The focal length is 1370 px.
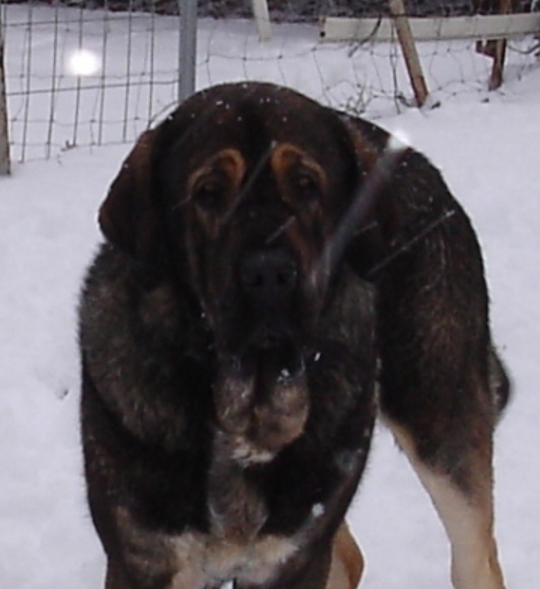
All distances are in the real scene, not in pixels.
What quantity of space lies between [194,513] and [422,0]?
32.7ft

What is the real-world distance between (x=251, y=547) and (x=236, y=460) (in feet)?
0.66

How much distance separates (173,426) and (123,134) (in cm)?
513

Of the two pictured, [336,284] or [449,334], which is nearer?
[336,284]

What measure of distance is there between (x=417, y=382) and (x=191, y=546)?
34.4 inches

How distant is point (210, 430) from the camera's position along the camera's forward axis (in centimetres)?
294

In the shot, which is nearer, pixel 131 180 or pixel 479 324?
pixel 131 180

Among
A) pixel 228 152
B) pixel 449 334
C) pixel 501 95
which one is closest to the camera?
pixel 228 152

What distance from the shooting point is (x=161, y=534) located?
9.64ft

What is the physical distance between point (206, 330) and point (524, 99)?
19.8ft

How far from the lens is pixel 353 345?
3071 millimetres

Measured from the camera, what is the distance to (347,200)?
295 cm

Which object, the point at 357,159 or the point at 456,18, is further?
the point at 456,18

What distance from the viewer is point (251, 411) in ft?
9.53

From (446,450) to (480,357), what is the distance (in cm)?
31

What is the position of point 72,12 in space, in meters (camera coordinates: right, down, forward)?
(-1.71, -2.45, 12.04)

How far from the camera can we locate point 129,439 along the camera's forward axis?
2928mm

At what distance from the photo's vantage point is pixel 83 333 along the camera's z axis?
309 cm

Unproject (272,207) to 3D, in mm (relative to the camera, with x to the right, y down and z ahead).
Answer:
(4, -167, 2636)

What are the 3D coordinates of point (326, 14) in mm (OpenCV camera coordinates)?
(483, -2404, 11826)

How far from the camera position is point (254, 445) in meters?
2.95

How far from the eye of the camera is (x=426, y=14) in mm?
11674

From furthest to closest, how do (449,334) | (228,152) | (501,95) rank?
(501,95)
(449,334)
(228,152)
